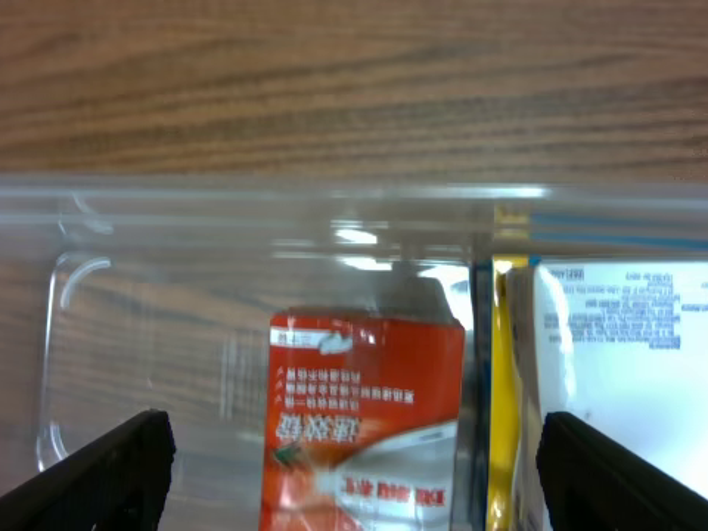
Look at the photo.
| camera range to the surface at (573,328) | 5 in. |
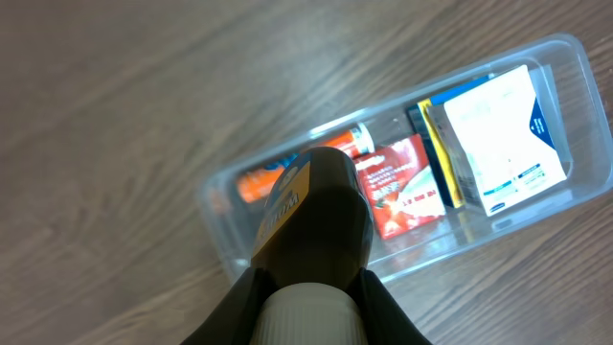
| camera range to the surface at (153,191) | 13 in. |
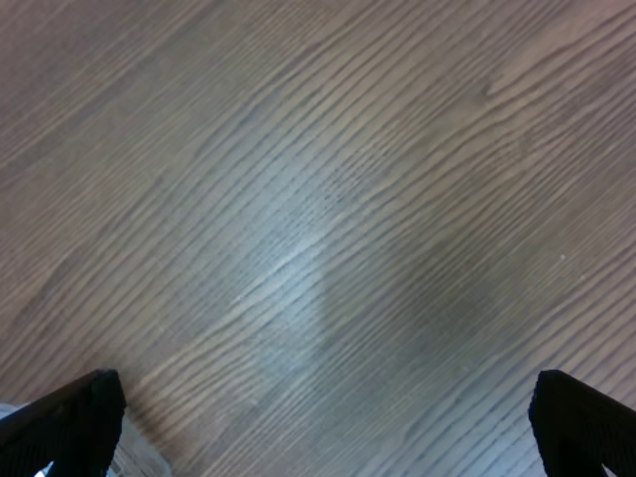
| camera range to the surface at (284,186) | 14 in. |
